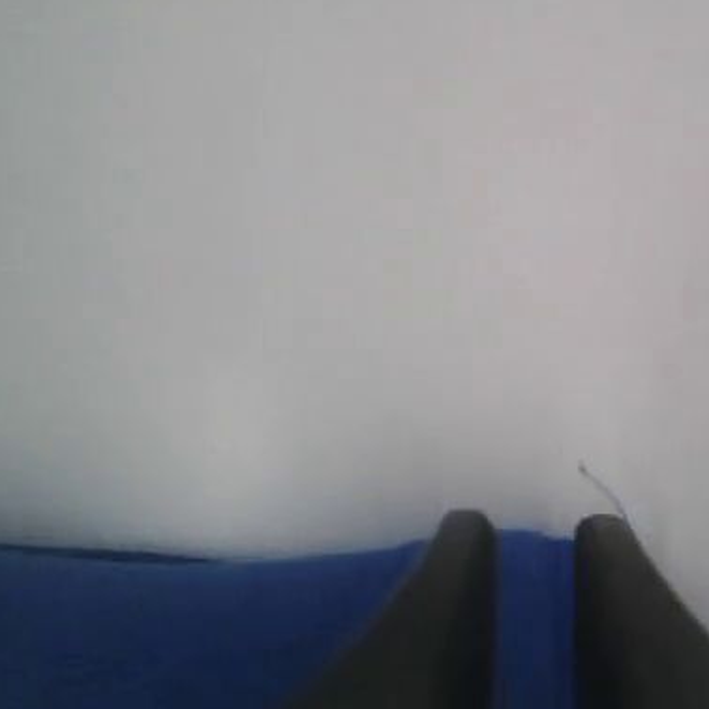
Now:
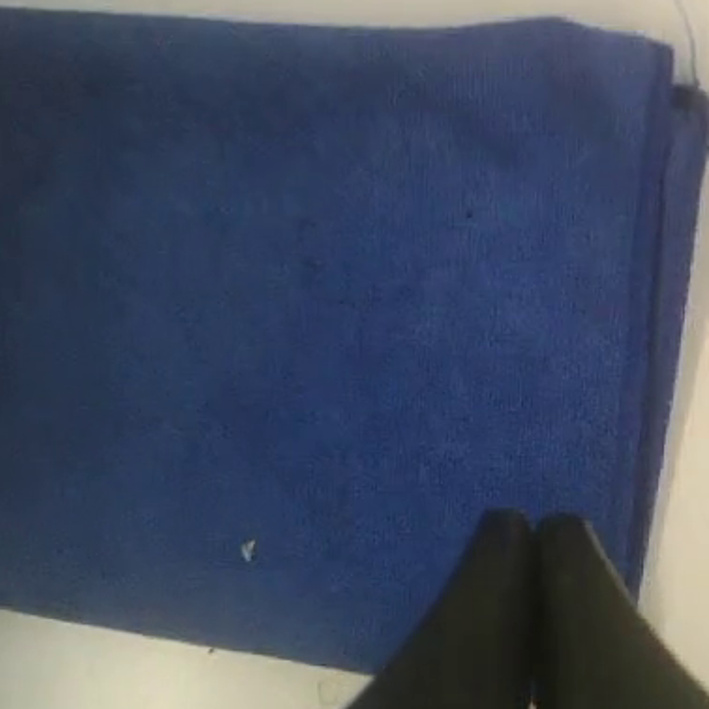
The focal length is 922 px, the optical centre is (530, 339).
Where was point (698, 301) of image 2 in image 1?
out of view
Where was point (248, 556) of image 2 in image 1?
out of view
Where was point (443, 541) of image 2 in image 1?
out of view
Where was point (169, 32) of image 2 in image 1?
out of view
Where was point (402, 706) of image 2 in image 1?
on the gripper
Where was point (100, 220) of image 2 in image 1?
out of view
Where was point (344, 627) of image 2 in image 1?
out of view
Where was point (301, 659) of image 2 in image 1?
out of view
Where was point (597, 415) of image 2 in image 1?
out of view
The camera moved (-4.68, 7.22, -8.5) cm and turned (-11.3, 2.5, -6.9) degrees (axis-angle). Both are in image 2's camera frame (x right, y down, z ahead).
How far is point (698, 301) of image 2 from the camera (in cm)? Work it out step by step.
Same point in image 1: out of view, so can't triangulate
Depth by eye ≈ 25.0 cm
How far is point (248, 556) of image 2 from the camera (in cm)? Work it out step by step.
Same point in image 1: out of view, so can't triangulate
Depth by eye ≈ 26.2 cm
